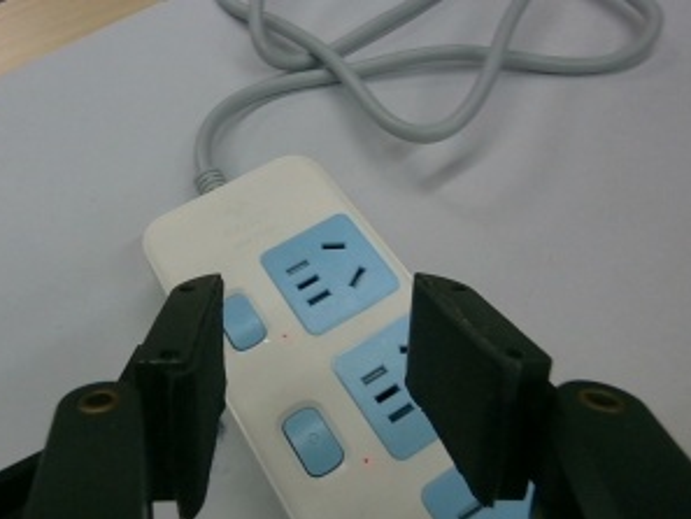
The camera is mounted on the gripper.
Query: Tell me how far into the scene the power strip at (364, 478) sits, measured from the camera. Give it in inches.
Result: approx. 5.3 in
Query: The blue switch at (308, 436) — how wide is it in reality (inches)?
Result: approx. 0.4 in
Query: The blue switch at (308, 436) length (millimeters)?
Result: approx. 18 mm
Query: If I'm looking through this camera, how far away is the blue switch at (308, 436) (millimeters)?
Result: approx. 140 mm
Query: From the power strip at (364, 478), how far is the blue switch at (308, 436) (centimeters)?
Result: approx. 1.8 cm
